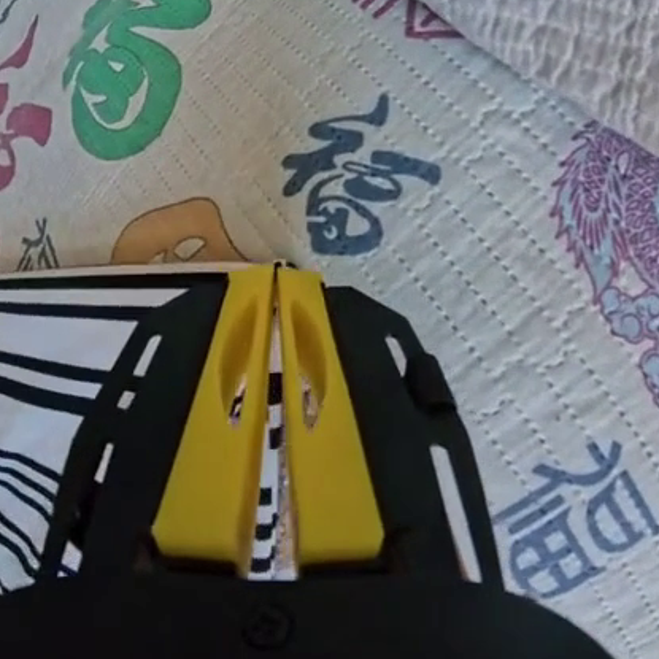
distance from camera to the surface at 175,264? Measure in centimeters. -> Approximately 20.2cm.
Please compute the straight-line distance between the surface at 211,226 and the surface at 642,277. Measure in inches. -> I'd say 6.8in.
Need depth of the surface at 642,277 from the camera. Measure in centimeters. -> The depth is 12.6cm.
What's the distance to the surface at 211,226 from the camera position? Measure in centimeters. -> Estimated at 19.4cm.
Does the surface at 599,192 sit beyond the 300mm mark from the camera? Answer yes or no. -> No.
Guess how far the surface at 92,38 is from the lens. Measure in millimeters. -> Looks like 217mm.
